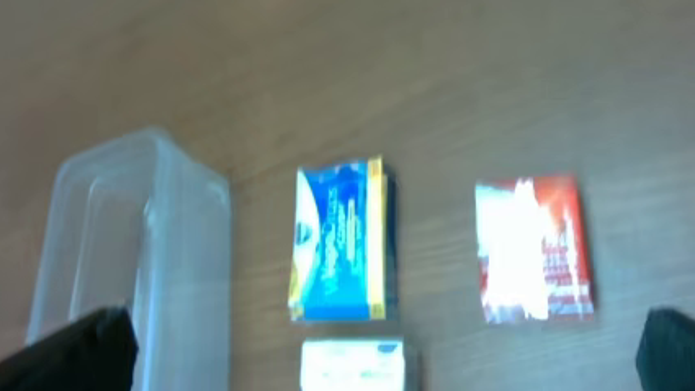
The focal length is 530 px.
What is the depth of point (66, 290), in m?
0.46
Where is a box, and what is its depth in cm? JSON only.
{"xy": [342, 274], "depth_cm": 40.9}
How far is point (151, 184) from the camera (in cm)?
51.3
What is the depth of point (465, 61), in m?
0.48
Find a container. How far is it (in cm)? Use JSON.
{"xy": [139, 224], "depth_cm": 54.4}
